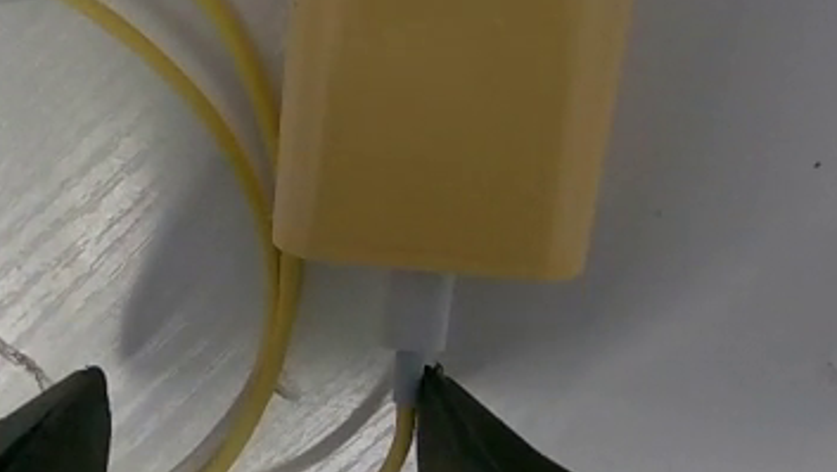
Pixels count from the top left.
Question: i need the depth for the plug @ (454, 58)
I need it in mm. Digits only.
Answer: 109

Question: The plug @ (454, 58), left of the hand or right of it?
Answer: right

